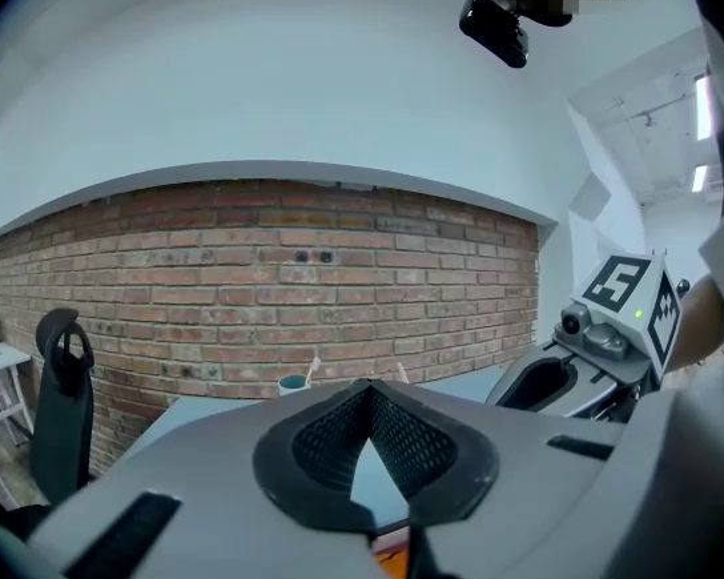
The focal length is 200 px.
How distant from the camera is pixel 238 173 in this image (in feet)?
1.503

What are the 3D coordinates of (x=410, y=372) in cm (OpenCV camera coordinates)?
(17.1, 29.5, 67.7)

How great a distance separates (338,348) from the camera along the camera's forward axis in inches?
24.13

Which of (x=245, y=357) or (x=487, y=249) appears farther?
(x=487, y=249)

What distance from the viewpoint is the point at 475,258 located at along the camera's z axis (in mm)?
732

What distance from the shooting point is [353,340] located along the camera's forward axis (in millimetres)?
624

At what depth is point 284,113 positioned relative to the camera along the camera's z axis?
1.350 ft

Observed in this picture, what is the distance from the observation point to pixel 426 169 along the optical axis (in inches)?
20.14

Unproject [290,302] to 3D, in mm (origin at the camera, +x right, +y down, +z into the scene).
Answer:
(-209, 40, 574)

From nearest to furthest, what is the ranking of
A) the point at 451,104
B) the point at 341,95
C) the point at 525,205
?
1. the point at 341,95
2. the point at 451,104
3. the point at 525,205

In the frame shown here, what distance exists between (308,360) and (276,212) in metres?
0.457

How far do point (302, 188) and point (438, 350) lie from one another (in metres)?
0.727

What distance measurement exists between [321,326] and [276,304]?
0.150m

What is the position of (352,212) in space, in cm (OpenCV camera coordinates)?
(-3.3, -24.5, 60.8)

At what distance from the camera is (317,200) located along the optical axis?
579 millimetres

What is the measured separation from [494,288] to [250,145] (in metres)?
0.988

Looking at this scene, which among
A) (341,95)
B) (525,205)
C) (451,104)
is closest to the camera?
(341,95)

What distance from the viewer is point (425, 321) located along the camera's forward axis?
2.243 feet

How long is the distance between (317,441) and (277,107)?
684mm

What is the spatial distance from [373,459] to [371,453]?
0.070 feet

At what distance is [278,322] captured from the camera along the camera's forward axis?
567 millimetres

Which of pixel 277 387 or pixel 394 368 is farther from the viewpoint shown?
pixel 394 368
